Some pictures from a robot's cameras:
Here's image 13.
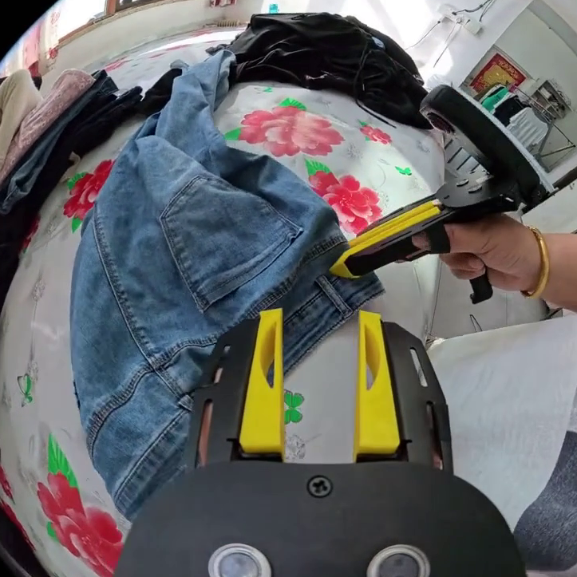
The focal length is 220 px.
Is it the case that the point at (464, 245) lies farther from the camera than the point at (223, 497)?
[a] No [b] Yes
[b] Yes

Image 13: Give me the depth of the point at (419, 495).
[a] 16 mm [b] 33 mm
[b] 33 mm

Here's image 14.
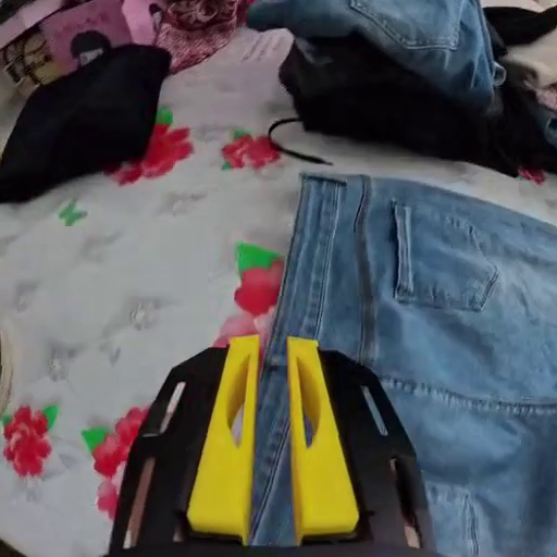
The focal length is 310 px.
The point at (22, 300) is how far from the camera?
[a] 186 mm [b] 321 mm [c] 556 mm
[b] 321 mm

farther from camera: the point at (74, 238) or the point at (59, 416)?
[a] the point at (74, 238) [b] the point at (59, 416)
[a] the point at (74, 238)

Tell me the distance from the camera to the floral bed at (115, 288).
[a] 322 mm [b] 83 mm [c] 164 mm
[a] 322 mm

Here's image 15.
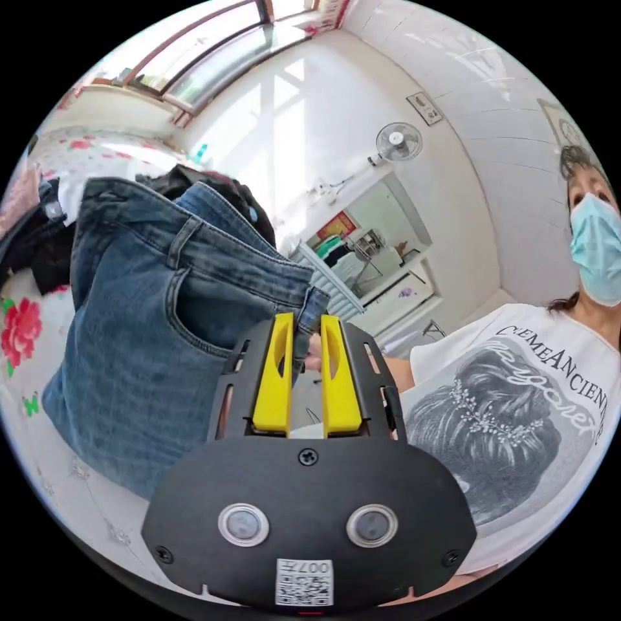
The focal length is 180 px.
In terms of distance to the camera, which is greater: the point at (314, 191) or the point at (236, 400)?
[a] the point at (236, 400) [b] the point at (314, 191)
[b] the point at (314, 191)

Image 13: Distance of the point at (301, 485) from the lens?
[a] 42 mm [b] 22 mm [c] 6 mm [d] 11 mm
[a] 42 mm

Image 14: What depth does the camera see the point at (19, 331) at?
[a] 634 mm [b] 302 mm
[b] 302 mm

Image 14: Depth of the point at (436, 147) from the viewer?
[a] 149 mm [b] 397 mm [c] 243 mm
[b] 397 mm

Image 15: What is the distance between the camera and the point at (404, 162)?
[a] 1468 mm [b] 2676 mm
[a] 1468 mm

